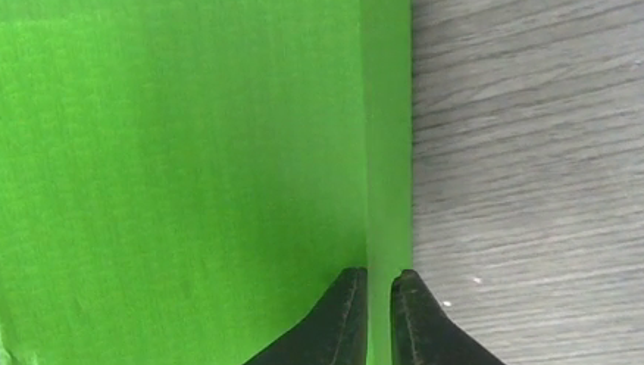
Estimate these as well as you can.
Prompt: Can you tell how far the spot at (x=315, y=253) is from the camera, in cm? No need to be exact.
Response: 14 cm

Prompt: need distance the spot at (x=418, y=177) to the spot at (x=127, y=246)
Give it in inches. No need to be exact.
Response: 3 in

